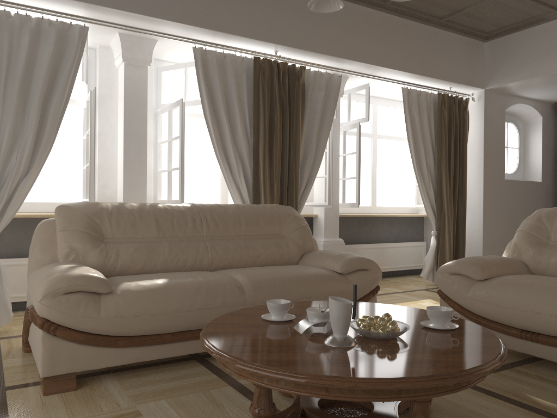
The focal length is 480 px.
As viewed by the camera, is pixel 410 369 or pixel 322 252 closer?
pixel 410 369

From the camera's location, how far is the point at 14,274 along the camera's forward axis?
388 centimetres

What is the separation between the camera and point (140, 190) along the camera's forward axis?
414 cm

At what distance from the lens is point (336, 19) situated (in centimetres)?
456

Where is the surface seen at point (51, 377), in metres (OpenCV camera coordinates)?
(-1.06, 0.79, 2.24)

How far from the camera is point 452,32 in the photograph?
542 centimetres

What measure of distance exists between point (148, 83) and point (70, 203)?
1913 mm

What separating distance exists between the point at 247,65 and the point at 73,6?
1.46 metres

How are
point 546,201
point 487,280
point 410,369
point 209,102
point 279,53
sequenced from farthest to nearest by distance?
point 546,201, point 279,53, point 209,102, point 487,280, point 410,369

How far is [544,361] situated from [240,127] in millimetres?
2844

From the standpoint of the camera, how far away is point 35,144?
345 centimetres

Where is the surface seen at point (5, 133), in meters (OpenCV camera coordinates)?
(-1.87, -0.51, 3.30)

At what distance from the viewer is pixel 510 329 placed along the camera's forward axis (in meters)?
2.72

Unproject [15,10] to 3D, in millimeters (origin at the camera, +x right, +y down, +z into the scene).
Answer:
(-1929, -1458, 3538)

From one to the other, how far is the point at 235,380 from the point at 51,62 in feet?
8.40

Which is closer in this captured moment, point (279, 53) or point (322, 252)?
point (322, 252)

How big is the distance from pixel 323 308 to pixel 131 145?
9.13 ft

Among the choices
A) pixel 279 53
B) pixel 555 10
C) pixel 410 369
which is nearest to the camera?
pixel 410 369

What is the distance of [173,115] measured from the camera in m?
4.79

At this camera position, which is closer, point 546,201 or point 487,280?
point 487,280

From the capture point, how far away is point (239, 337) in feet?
5.84

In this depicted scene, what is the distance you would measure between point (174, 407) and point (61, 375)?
60cm

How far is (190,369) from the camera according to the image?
2.58 meters
